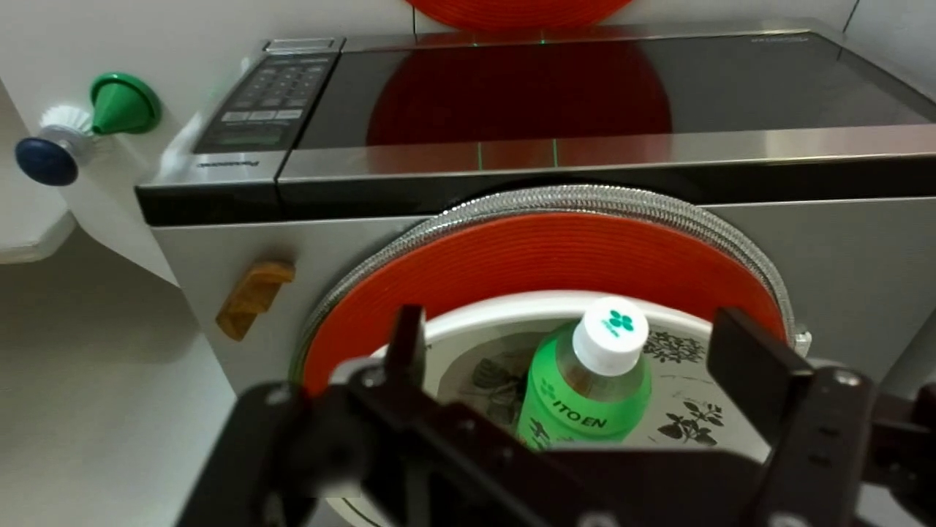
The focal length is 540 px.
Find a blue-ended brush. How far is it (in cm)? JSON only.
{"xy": [49, 162], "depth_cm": 56.3}
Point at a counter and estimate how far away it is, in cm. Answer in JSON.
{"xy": [198, 30], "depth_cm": 55.3}
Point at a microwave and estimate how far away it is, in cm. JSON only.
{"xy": [825, 241], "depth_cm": 35.1}
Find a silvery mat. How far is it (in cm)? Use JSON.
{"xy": [585, 195], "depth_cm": 31.8}
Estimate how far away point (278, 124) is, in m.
0.385
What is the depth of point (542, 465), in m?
0.082
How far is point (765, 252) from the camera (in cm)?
35.6
